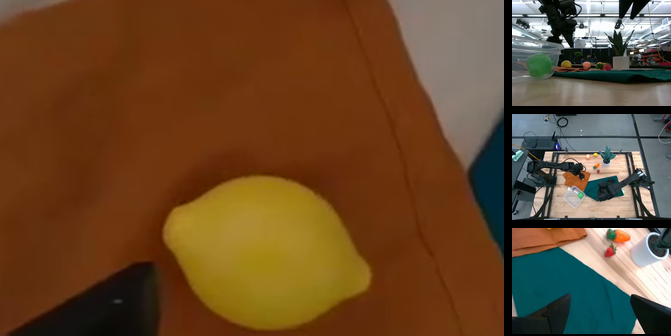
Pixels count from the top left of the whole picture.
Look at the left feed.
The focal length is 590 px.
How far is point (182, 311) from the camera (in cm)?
17.9
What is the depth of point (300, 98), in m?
0.190
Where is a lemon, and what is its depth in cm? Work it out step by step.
Pixel: (265, 251)
Opposite edges: (227, 182), (305, 324)
Size in the image = sqrt((305 - 227)^2 + (324 - 182)^2) = 162 px
Actual size: about 4.6 cm
Distance from the camera = focal length * actual size / size in the image = 590 * 4.6 / 162 = 16.8 cm
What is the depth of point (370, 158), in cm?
19.6
